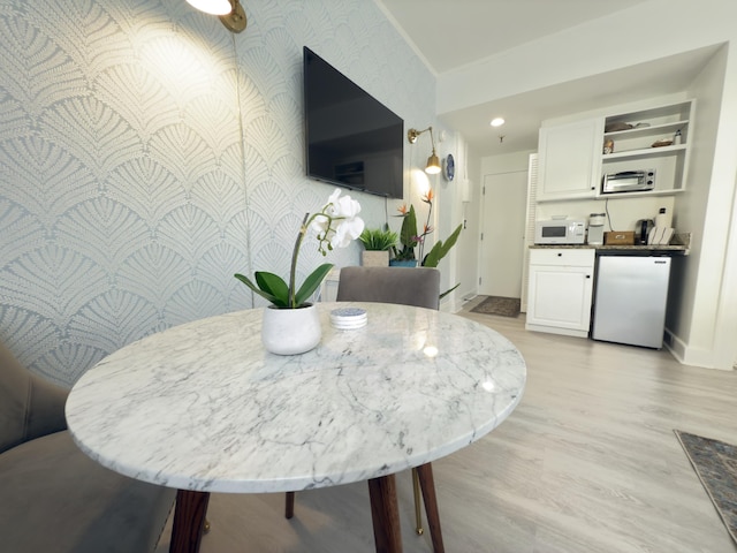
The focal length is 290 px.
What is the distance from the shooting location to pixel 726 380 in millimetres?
1982

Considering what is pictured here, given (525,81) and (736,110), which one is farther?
(525,81)

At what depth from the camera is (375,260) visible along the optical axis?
82.0 inches

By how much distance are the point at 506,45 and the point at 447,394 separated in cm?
345

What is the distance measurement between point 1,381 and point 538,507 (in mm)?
1656

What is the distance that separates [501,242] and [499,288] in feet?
2.62

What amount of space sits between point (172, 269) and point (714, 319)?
3598 millimetres

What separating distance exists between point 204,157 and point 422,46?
101 inches

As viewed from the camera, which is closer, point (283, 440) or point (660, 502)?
point (283, 440)

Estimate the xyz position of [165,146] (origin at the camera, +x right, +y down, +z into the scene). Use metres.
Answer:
(-0.82, -0.52, 1.15)

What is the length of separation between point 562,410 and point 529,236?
2.95 meters

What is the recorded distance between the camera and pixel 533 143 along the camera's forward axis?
166 inches

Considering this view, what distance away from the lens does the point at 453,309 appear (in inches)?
151

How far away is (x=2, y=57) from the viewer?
801mm

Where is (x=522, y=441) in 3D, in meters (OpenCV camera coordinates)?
(0.75, 0.81, 1.41)

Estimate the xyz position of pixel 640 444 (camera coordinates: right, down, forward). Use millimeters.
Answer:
(1298, 798, 1365)

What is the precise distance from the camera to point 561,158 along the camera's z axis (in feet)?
10.0

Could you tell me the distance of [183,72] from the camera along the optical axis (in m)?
1.19

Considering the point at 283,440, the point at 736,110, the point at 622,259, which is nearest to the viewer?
the point at 283,440

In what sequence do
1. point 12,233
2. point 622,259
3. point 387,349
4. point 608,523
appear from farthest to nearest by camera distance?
point 622,259 → point 608,523 → point 12,233 → point 387,349

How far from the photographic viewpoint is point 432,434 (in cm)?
37

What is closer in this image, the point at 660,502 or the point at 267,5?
the point at 660,502

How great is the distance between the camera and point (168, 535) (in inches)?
39.6
